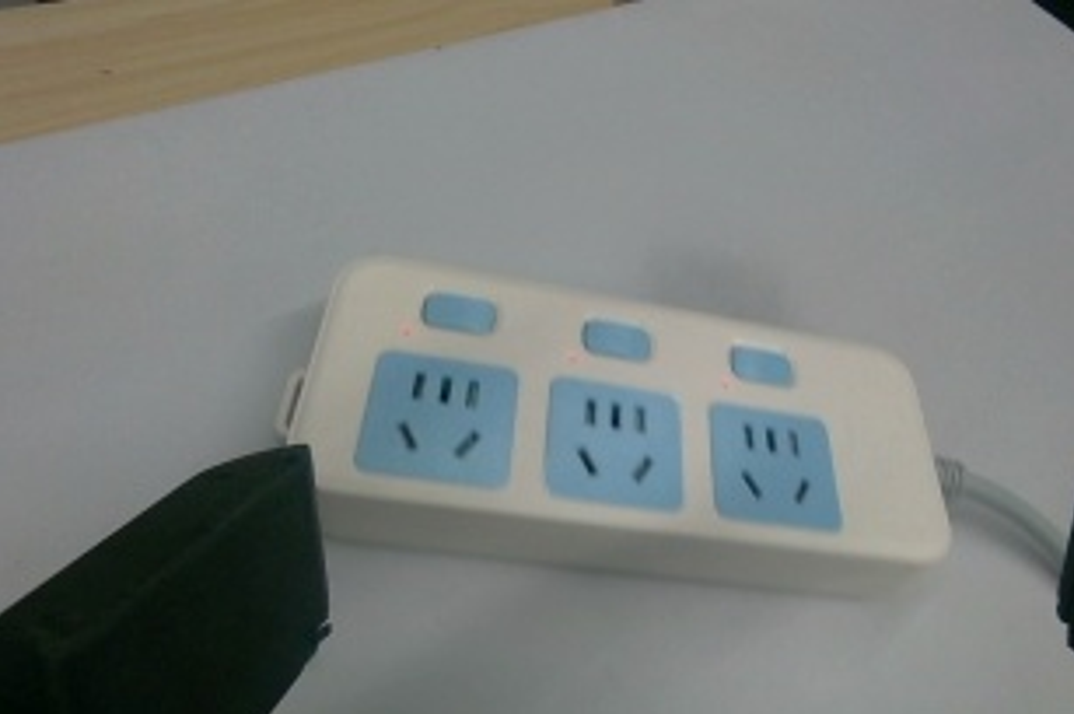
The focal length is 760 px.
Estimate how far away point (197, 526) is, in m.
0.069
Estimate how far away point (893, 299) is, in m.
0.293
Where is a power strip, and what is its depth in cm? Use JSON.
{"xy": [543, 425], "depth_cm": 18.7}
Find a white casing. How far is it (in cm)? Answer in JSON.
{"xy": [516, 523], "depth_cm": 17.8}
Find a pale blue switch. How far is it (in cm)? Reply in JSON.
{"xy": [460, 313], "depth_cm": 19.8}
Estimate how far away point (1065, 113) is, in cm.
40.8
